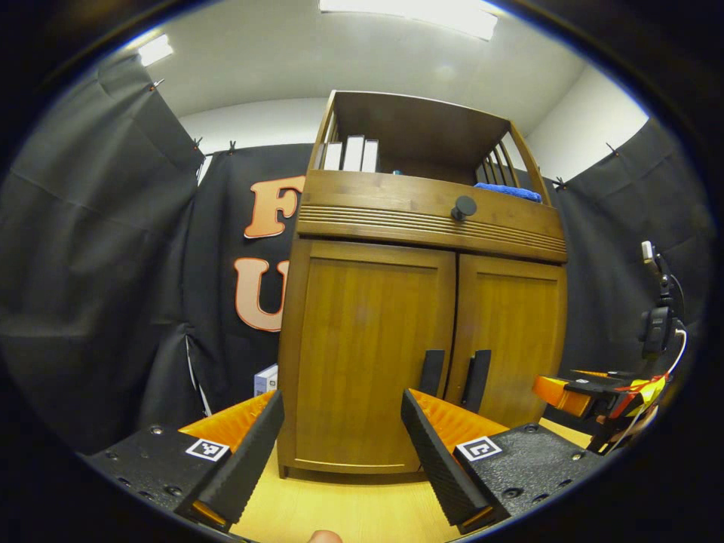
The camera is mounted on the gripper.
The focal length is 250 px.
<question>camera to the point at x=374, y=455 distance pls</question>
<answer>Around 31.3 cm.</answer>
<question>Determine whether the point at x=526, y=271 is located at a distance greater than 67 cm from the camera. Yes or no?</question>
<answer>No.</answer>
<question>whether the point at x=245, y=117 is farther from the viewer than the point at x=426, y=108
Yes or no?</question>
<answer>Yes.</answer>
